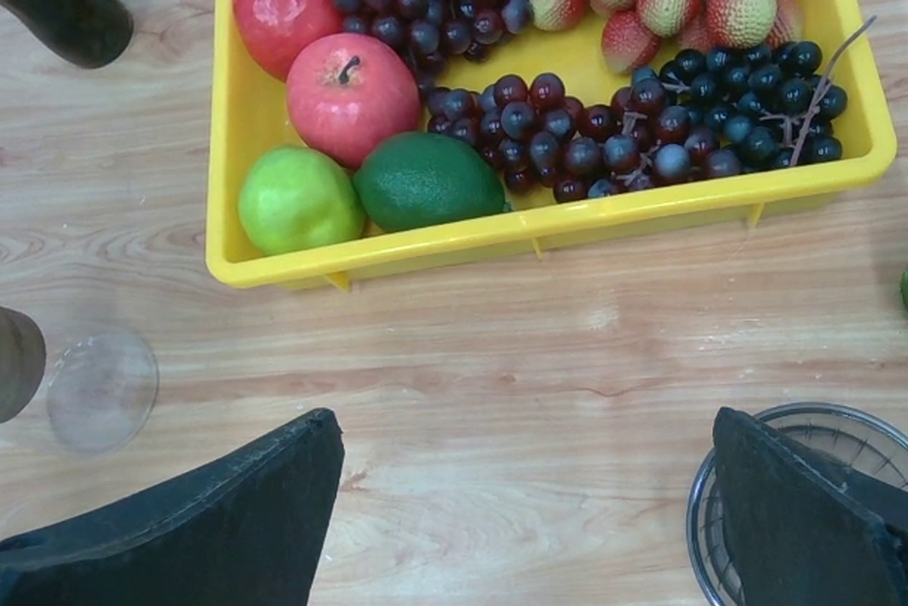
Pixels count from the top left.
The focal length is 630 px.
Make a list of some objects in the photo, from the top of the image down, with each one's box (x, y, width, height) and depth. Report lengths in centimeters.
yellow plastic tray: [206, 0, 690, 290], 39.9 cm
red apple: [287, 34, 135, 135], 36.0 cm
green avocado: [353, 132, 152, 100], 34.4 cm
green apple: [238, 146, 128, 110], 34.8 cm

